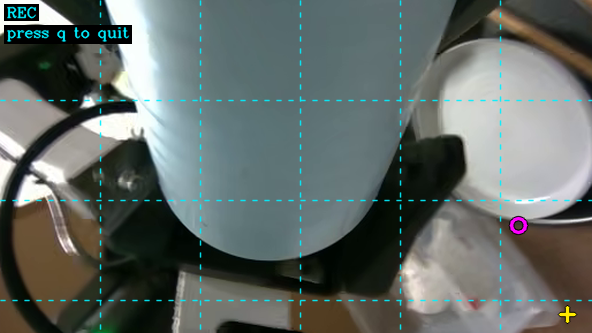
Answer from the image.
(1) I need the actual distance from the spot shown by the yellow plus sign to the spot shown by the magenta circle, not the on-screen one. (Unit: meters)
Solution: Roughly 0.110 m in a straight line.
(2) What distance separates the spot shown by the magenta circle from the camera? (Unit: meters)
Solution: Maybe 0.425 m.
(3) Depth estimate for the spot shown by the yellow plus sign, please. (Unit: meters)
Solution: The depth is 0.421 m.
